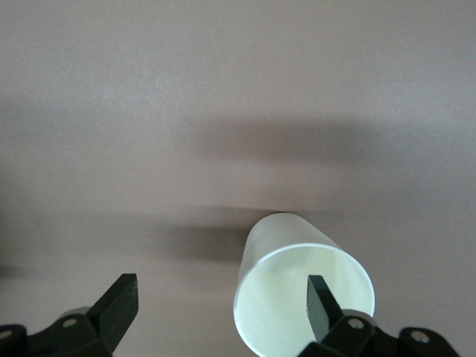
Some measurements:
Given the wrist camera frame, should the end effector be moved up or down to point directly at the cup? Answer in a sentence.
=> Pointing the TCP at the cup means moving it in the image down.
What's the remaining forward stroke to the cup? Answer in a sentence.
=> The approach depth from the fingertips to the cup is about 1.9 cm.
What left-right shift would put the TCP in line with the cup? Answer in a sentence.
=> The horizontal offset in the image from the tool tip to the cup is 2.6 cm to the right.
